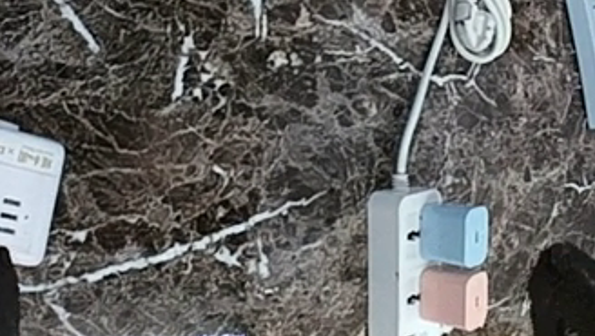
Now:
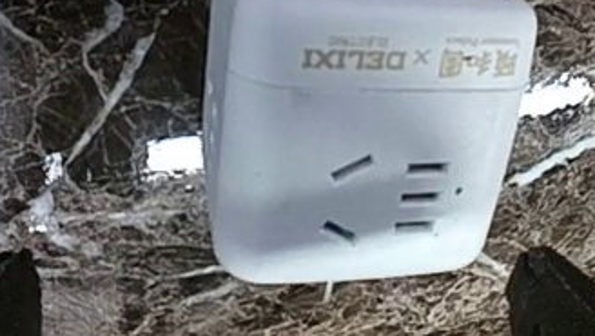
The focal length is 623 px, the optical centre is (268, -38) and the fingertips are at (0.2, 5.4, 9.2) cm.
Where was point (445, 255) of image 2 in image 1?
[20, 250]
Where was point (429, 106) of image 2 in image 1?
[13, 173]
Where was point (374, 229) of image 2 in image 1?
out of view
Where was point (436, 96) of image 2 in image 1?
[16, 169]
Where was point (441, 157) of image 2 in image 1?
[18, 198]
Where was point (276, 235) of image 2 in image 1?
out of view
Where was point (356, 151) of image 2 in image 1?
out of view
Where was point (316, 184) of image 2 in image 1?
out of view
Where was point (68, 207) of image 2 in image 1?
out of view
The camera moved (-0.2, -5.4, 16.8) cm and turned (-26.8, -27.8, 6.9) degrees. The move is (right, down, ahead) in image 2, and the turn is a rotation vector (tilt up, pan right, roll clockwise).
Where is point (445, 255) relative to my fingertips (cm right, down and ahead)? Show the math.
Match in image 1: (20, 250)
Lens distortion: too large to triangulate
Estimated depth ≈ 11.0 cm
Right of the camera ≈ 3.5 cm
Down from the camera ≈ 5.8 cm
Offset = (right, down, depth) - fingertips = (3.5, 5.8, 11.0) - (0.2, 5.4, 9.2) = (3.3, 0.4, 1.8) cm
Would the fingertips close on that exact spot? maybe
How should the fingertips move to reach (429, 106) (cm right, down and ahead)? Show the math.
Match in image 1: (13, 173)
Lens distortion: too large to triangulate
Estimated depth ≈ 10.2 cm
Right of the camera ≈ 2.7 cm
Down from the camera ≈ 2.5 cm
Offset = (right, down, depth) - fingertips = (2.7, 2.5, 10.2) - (0.2, 5.4, 9.2) = (2.5, -2.9, 1.0) cm
Would the fingertips close on that exact spot? no
